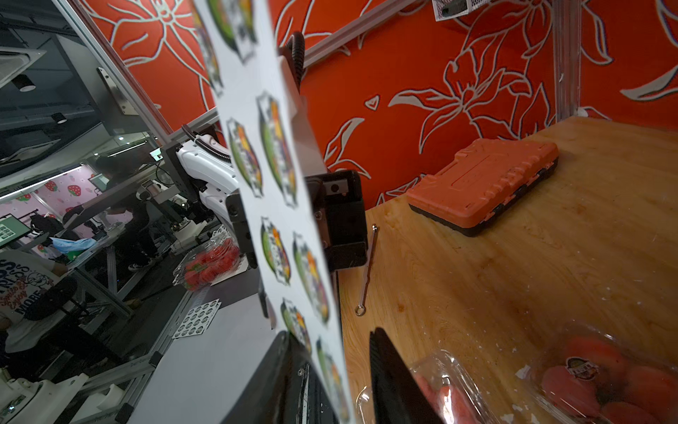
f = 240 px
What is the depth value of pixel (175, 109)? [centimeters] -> Depth: 63.9 centimeters.
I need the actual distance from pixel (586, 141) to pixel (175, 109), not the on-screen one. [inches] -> They're about 39.9 inches apart.
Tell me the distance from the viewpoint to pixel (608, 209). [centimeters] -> The camera is 39.3 centimeters from pixel (608, 209).
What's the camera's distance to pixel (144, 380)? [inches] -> Roughly 22.9 inches from the viewpoint.
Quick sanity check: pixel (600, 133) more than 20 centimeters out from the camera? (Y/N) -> Y.
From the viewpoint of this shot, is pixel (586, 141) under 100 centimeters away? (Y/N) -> Y.
